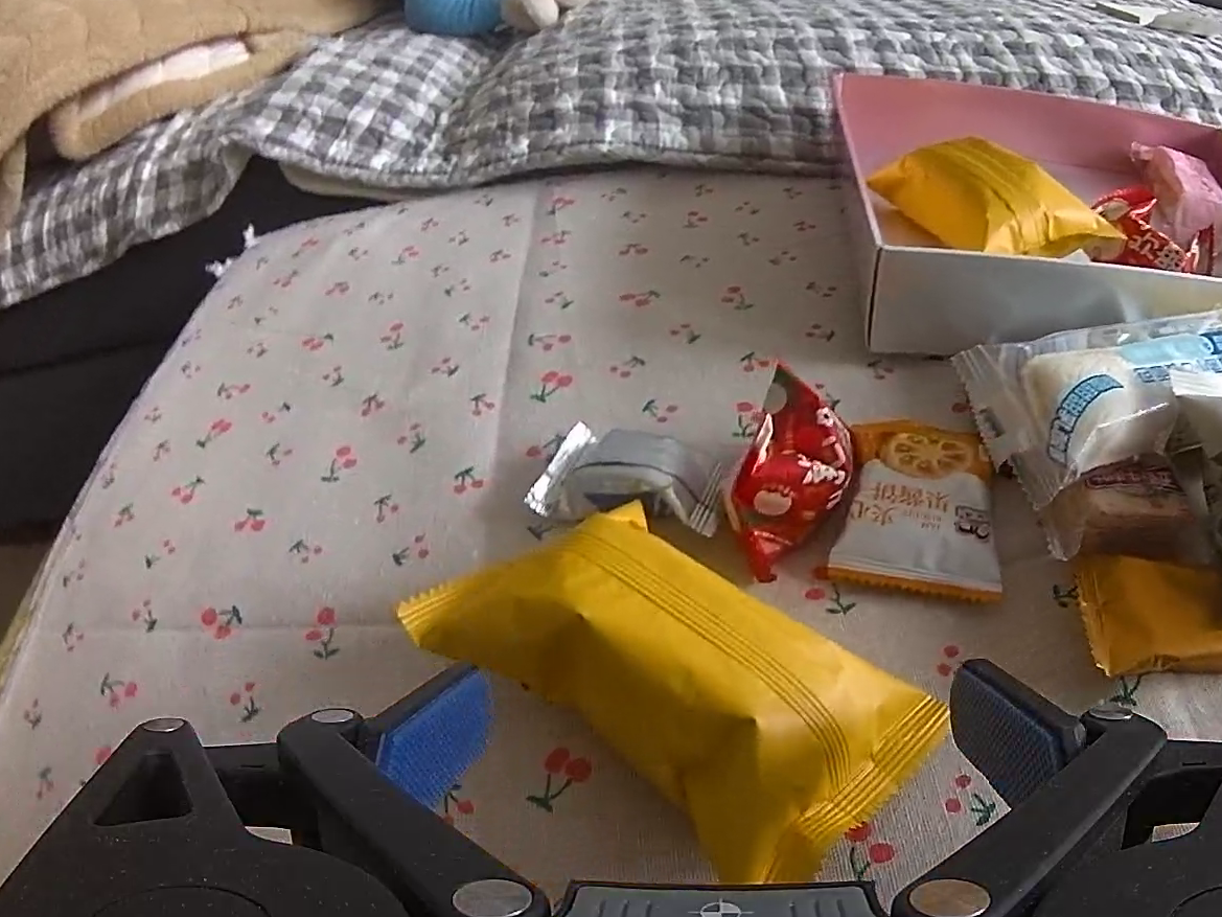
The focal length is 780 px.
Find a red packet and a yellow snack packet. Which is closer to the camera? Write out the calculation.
Red packet: pixel (793, 475), depth ≈ 21.6 cm
Yellow snack packet: pixel (759, 726), depth ≈ 14.9 cm
Comparison: 14.9 < 21.6
Answer: yellow snack packet
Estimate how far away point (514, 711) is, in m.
0.197
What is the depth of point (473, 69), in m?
0.547
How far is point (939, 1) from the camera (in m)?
0.524
